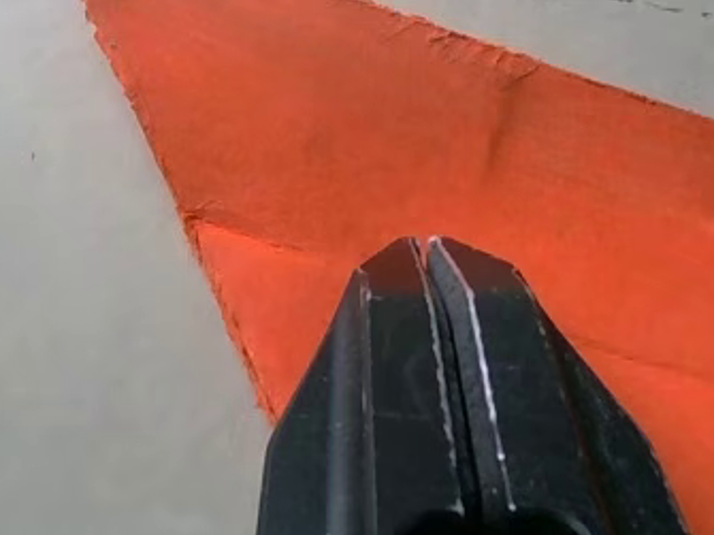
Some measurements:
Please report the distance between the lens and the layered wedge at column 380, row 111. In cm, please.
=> Maybe 11.1 centimetres.
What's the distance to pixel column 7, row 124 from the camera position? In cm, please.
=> 11.2 centimetres, roughly.
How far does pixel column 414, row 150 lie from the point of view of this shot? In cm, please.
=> It's 10.9 centimetres away.
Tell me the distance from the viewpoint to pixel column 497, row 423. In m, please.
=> Approximately 0.063 metres.
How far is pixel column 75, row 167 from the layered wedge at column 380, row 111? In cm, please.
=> About 4.1 centimetres apart.
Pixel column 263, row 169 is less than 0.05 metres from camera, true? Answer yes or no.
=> no
